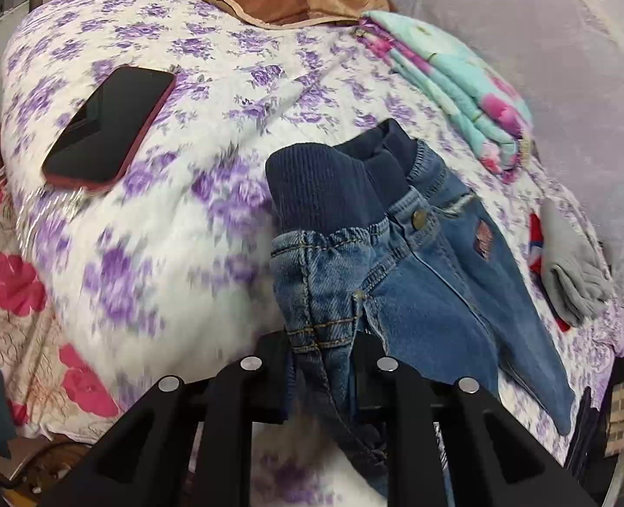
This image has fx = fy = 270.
I'd like to know which is nearer the camera: point (227, 156) or point (450, 49).
Answer: point (227, 156)
I'd like to know which is nearer the camera: point (100, 349) or point (405, 63).
Answer: point (100, 349)
I'd like to know which is nearer the camera: point (232, 217) or point (476, 105).
Answer: point (232, 217)
Along the viewing direction, how far away is point (496, 213)? Give it in centimetres. Leave out the unit.
Answer: 32.3
Tell me the distance between point (496, 213) and point (476, 105). Give it in centimetres. Leave out the unit.
Answer: 21.0
